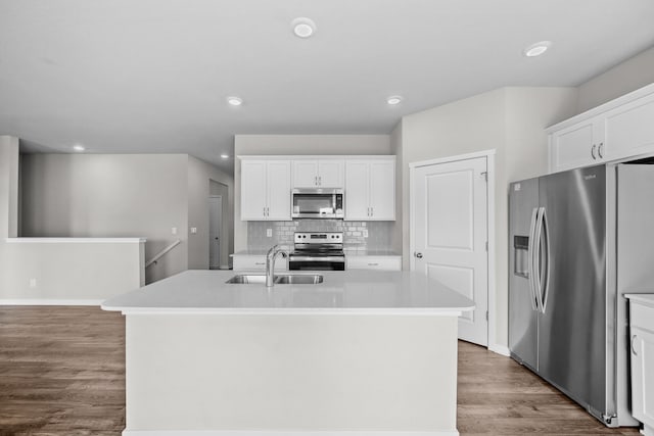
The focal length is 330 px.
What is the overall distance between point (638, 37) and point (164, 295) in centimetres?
359

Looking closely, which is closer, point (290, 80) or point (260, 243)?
point (290, 80)

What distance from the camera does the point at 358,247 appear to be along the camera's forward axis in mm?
4711

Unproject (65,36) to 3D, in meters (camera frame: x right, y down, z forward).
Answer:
(-1.78, -1.24, 2.25)

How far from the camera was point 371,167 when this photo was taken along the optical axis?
4.42 meters

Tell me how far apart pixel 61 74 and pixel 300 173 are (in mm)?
2592

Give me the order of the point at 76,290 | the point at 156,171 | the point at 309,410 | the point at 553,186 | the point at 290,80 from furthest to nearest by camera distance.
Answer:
the point at 156,171, the point at 76,290, the point at 290,80, the point at 553,186, the point at 309,410

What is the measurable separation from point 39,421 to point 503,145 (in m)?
4.22

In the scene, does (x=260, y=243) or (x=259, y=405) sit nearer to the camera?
(x=259, y=405)

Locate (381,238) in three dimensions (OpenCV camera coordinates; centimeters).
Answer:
(78, 29, 472)

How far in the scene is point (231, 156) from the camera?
6.36 metres

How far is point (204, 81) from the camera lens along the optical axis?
3.00 meters

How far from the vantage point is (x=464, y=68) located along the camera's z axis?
2793 mm

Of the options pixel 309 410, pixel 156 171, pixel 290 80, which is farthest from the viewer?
pixel 156 171

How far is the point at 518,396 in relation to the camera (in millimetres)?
2406

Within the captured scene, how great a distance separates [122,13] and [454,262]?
3.50 metres

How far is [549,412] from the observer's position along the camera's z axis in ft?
7.26

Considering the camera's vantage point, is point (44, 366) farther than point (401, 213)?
No

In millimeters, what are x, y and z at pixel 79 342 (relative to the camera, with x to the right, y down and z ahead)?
(-2585, 1301, 3441)

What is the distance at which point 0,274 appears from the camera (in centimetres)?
498

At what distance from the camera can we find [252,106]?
364 cm

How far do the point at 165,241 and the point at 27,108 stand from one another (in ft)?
9.90

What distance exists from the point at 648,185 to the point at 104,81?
4.24 metres
